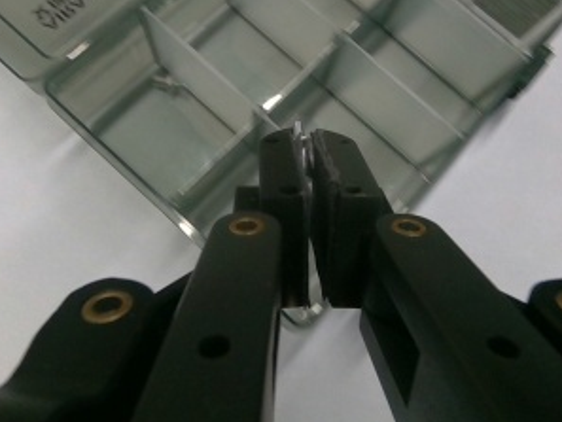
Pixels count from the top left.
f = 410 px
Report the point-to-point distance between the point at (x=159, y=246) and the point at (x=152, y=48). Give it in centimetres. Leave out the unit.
9
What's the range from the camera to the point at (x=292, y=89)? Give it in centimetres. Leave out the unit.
18
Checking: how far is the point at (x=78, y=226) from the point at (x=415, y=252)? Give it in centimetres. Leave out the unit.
15
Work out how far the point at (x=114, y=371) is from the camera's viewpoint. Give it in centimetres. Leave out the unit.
5
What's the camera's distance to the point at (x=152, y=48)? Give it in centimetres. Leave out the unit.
18
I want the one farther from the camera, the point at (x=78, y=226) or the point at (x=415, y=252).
point at (x=78, y=226)
